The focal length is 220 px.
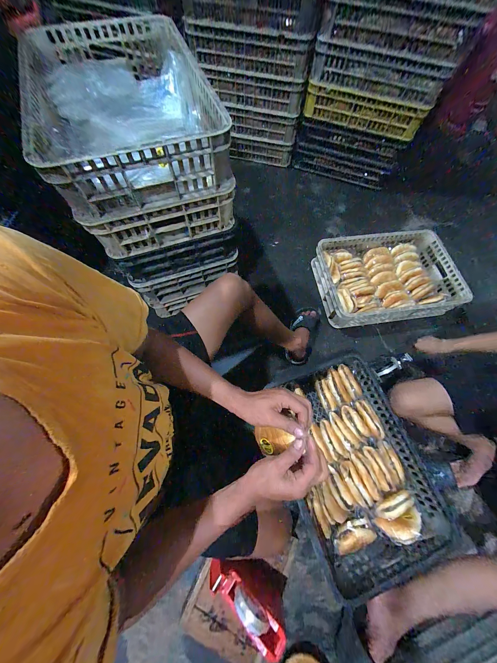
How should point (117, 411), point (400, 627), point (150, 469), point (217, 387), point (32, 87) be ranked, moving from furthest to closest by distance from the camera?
point (400, 627)
point (32, 87)
point (217, 387)
point (150, 469)
point (117, 411)

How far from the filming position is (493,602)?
23.42 inches

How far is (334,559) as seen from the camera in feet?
2.330

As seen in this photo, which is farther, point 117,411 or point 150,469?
point 150,469

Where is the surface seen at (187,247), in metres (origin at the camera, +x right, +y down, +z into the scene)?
(-0.200, -0.278, 0.714)

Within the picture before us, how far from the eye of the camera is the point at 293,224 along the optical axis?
0.929 metres

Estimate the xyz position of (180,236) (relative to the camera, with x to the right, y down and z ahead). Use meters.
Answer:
(-0.210, -0.293, 0.672)

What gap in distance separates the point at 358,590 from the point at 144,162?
1.286 meters

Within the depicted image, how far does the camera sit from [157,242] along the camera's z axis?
2.153ft

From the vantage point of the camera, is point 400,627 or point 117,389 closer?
point 117,389

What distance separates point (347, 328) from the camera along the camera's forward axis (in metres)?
1.012

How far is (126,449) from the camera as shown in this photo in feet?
0.866

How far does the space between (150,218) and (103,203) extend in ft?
0.339

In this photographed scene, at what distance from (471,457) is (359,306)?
0.679 m

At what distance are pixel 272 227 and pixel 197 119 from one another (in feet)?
1.197

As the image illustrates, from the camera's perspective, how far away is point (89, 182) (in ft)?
1.534

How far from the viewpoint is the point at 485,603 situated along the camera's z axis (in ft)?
1.967

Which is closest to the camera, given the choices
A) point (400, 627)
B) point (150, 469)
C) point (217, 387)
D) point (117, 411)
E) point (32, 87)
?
point (117, 411)

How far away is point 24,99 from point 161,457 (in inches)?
38.16

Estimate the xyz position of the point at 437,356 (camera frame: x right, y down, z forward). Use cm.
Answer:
(71.6, 9.6, 82.1)

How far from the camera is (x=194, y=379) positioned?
15.65 inches

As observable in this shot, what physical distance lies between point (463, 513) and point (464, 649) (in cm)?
33.3

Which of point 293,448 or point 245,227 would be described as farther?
point 245,227
